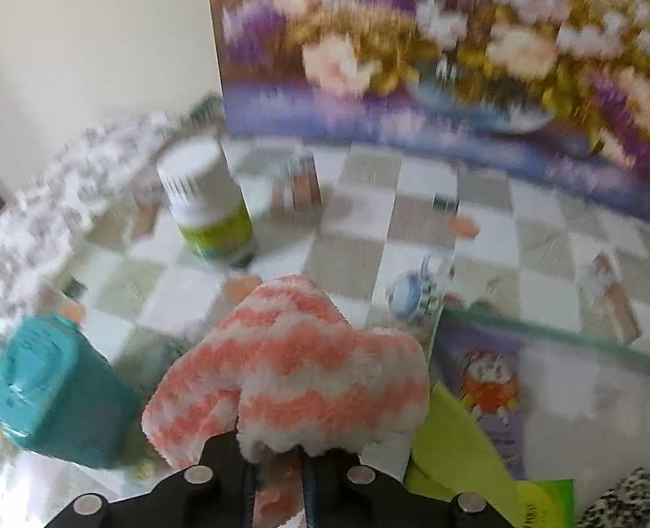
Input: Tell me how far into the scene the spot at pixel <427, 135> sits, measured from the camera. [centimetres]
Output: 38.8 cm
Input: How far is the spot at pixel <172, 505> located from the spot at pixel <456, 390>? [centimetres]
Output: 18.6 cm
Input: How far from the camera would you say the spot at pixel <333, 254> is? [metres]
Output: 0.312 m
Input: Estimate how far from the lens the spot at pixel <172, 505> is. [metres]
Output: 0.056 m
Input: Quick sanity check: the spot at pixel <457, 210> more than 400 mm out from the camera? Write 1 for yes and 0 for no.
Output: 0
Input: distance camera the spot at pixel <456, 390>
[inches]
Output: 8.0 in
